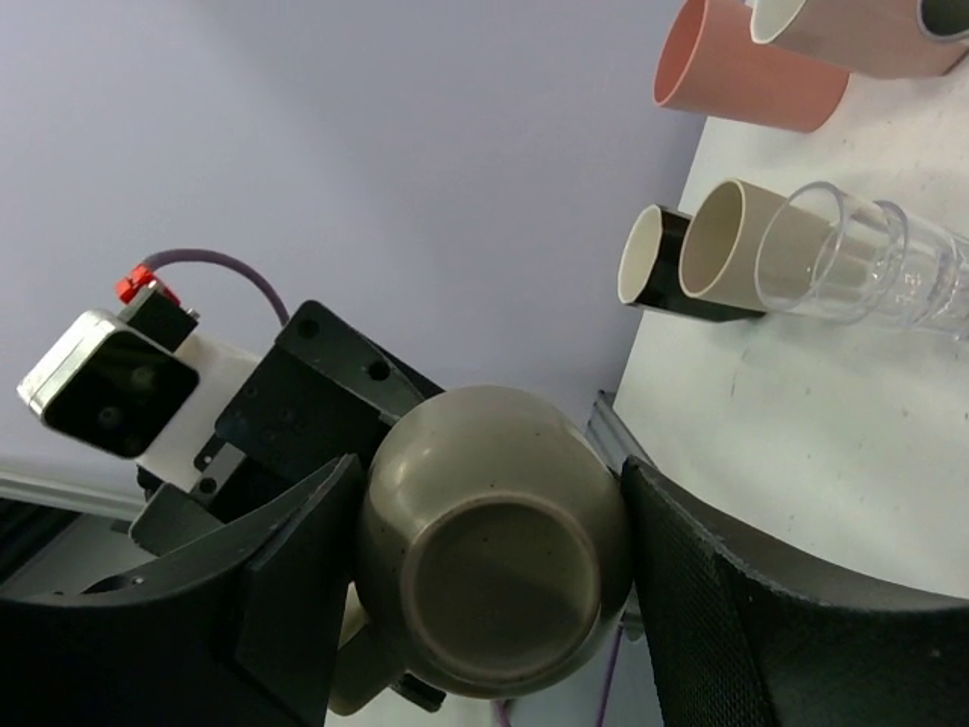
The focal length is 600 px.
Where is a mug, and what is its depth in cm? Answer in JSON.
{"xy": [492, 562], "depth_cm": 10.8}
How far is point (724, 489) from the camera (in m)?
0.49
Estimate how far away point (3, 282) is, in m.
0.73
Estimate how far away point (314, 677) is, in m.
0.09
